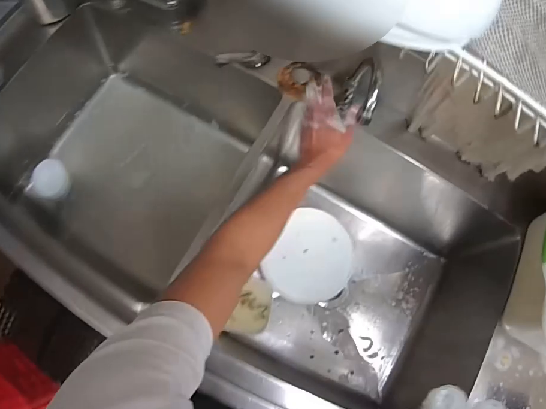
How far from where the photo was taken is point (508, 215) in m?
0.728

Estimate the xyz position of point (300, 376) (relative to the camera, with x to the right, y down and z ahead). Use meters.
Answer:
(0.070, 0.474, 0.932)

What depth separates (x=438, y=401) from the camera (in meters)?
0.423

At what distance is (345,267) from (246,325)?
0.321m

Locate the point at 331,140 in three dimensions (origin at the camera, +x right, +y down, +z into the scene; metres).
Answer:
(0.097, -0.106, 0.599)

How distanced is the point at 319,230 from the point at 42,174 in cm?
82.6

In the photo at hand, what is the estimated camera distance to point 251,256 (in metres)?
0.440

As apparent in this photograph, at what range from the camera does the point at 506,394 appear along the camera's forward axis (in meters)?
0.614

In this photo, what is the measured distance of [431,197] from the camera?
107.5 cm

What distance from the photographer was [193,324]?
0.293 meters

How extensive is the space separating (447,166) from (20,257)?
3.055 ft

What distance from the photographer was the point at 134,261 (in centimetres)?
93.7

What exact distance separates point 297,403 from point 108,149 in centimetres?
81.9

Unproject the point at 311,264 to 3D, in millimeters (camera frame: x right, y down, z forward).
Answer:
(106, 166, 1006)

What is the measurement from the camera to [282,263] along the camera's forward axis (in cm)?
99.5

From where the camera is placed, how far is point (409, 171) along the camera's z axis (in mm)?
1073
